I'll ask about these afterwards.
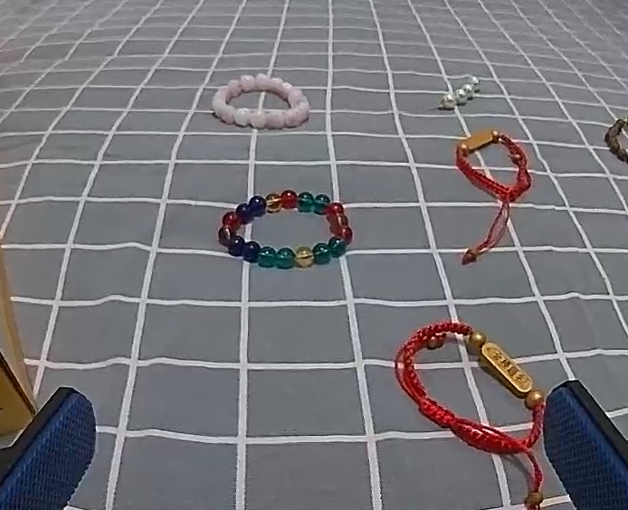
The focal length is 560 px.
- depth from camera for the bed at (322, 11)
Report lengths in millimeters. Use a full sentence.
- The distance from the camera to the bed at (322, 11) comes out to 574 mm.
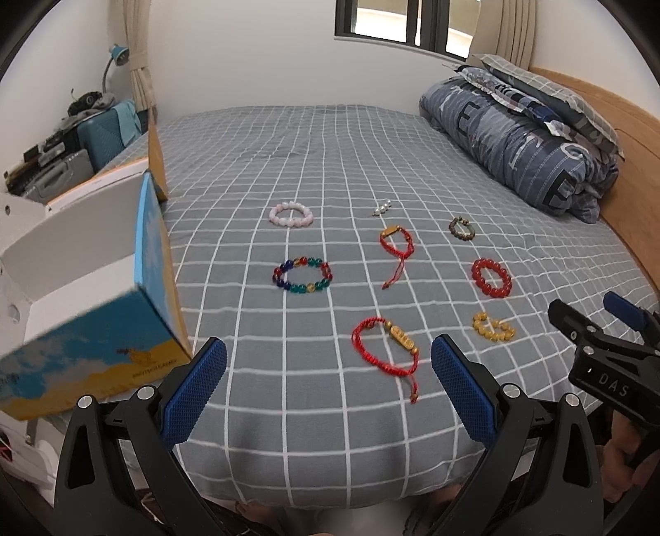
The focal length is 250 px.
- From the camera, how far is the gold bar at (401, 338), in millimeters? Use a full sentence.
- The gold bar at (401, 338) appears at a camera distance of 234 mm.
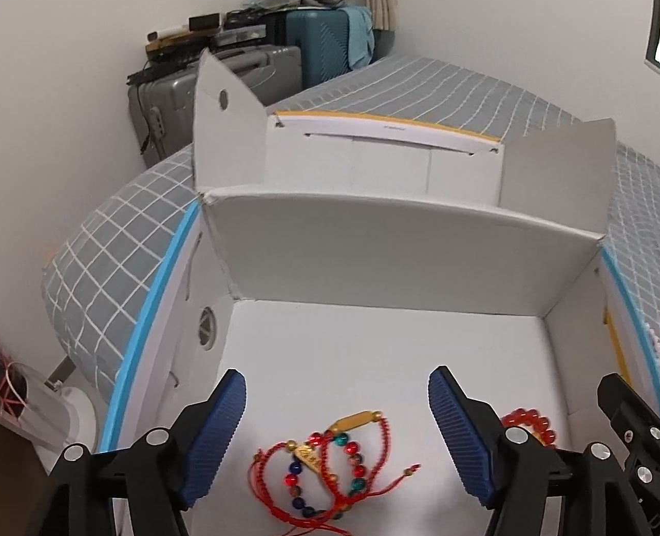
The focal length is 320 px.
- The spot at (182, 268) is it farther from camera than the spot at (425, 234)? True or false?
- false
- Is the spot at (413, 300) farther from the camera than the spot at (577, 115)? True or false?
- false
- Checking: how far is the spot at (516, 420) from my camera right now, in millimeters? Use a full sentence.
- The distance from the camera to the spot at (516, 420) is 205 mm.
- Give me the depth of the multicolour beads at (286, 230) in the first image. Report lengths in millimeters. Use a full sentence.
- The depth at the multicolour beads at (286, 230) in the first image is 303 mm.
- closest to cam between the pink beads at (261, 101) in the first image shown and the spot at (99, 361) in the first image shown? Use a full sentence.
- Between the pink beads at (261, 101) in the first image shown and the spot at (99, 361) in the first image shown, the one that comes first in depth is the spot at (99, 361) in the first image shown.
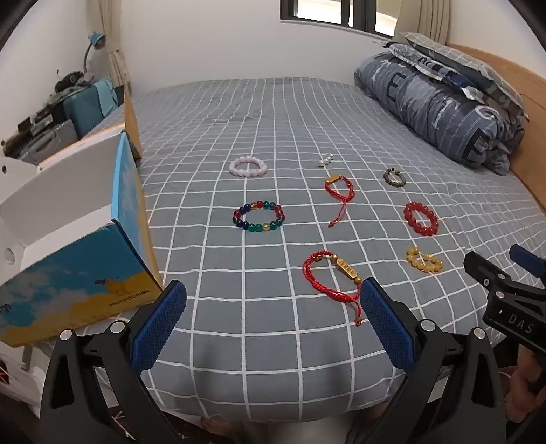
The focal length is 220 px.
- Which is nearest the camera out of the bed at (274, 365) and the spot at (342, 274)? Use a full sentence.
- Looking at the bed at (274, 365) and the spot at (342, 274), the camera sits closer to the bed at (274, 365).
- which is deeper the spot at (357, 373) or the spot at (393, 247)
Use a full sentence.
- Comparing the spot at (393, 247) and the spot at (357, 373), the more distant object is the spot at (393, 247).
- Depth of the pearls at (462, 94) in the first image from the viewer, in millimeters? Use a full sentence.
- The z-distance from the camera to the pearls at (462, 94) in the first image is 414 mm.
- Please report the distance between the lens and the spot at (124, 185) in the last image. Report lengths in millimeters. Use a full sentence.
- The distance from the camera to the spot at (124, 185) in the last image comes out to 181 mm.
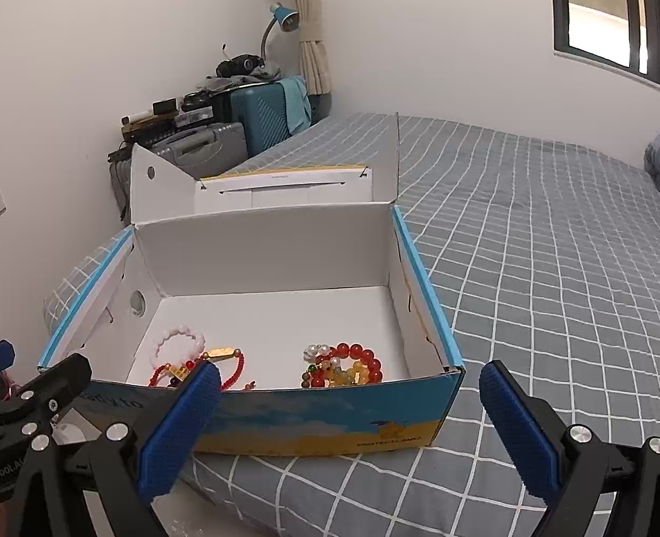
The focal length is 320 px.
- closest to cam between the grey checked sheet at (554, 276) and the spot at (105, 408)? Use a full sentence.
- Between the spot at (105, 408) and the grey checked sheet at (554, 276), the nearer to the camera turns out to be the spot at (105, 408).
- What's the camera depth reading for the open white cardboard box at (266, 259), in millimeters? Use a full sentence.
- From where the picture was taken, the open white cardboard box at (266, 259) is about 397 mm away.
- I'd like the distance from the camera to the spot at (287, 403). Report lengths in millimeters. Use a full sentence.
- The distance from the camera to the spot at (287, 403) comes out to 184 mm.
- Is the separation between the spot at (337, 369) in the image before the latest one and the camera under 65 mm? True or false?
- false
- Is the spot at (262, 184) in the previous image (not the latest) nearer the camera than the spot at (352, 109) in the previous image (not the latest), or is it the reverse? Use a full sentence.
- From the camera's viewpoint, the closer of the spot at (262, 184) in the previous image (not the latest) and the spot at (352, 109) in the previous image (not the latest) is the spot at (262, 184) in the previous image (not the latest).
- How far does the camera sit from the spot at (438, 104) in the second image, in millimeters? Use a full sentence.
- Looking through the camera, the spot at (438, 104) in the second image is about 886 mm away.
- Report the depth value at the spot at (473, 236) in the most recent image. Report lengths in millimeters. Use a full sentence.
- The distance from the camera to the spot at (473, 236) in the most recent image is 532 mm.
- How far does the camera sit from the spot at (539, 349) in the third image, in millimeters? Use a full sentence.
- The photo places the spot at (539, 349) in the third image at a depth of 260 mm.
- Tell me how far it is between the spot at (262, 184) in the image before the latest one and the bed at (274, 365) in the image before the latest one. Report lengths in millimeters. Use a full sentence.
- The spot at (262, 184) in the image before the latest one and the bed at (274, 365) in the image before the latest one are 269 mm apart.
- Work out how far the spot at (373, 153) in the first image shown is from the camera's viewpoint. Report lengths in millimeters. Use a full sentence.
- Seen from the camera, the spot at (373, 153) in the first image shown lies at a depth of 350 mm.
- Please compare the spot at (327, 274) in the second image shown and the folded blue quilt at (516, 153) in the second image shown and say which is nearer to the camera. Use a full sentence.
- For the spot at (327, 274) in the second image shown versus the folded blue quilt at (516, 153) in the second image shown, closer to the camera is the spot at (327, 274) in the second image shown.
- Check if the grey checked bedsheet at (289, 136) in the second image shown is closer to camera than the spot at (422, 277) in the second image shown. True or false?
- false
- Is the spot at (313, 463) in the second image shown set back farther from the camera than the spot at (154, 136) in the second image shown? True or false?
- false
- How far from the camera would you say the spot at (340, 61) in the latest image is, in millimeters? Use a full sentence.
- Along the camera's viewing axis, the spot at (340, 61) in the latest image is 1227 mm out.
